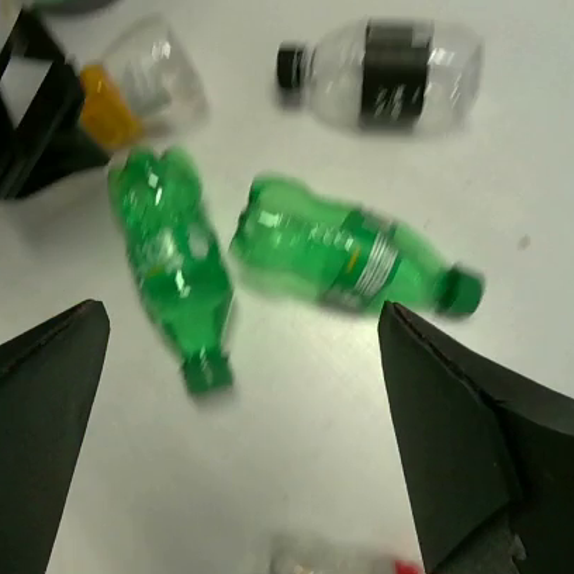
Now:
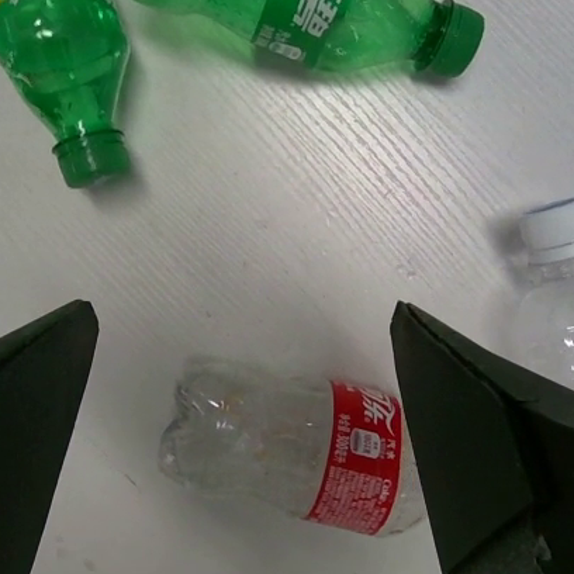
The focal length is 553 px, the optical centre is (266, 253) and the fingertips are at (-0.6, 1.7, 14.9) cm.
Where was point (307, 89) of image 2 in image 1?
[358, 322]
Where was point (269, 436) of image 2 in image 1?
out of view
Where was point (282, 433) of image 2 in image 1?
out of view
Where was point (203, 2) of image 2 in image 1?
[292, 269]
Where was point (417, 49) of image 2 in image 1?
[438, 297]
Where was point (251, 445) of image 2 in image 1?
out of view
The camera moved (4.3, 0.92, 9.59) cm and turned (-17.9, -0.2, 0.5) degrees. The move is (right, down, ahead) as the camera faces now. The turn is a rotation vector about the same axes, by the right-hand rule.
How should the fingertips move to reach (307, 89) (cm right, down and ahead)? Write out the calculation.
Match in image 1: (358, 322)
Lens distortion: small
With the camera's turn undone = (358, 322) rotated by (17.9, 0.2, -0.5) degrees = (361, 147)
Parallax in y = 147 - 89 = 58 px
Pixels from centre = 147 - 253 = -106 px
Depth = (focal length * move down - pixels from centre * move ahead) / parallax = (553 * 0.92 - (-106) * 9.59) / 58 = (508.76 - (-1016.54)) / 58 = 1525.3 / 58 = 26.3 cm
Right of the camera = (x - centre x) * depth / focal length = (307 - 266) * 26.3 / 553 = 1.9 cm
Down from the camera = (y - centre y) * depth / focal length = (89 - 253) * 26.3 / 553 = -7.8 cm
From the fingertips = (right, down, depth) - fingertips = (1.9, -7.8, 26.3) - (-0.6, 1.7, 14.9) = (2.5, -9.5, 11.4) cm
Between the fingers? no
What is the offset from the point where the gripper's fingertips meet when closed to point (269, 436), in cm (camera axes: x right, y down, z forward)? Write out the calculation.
Match in image 1: out of view, so can't triangulate
Depth by eye: about 22.3 cm
Right of the camera = (x - centre x) * depth / focal length = (269 - 266) * 22.3 / 553 = 0.1 cm
Down from the camera = (y - centre y) * depth / focal length = (436 - 253) * 22.3 / 553 = 7.4 cm
From the fingertips = (right, down, depth) - fingertips = (0.1, 7.4, 22.3) - (-0.6, 1.7, 14.9) = (0.7, 5.7, 7.4) cm
Between the fingers? no
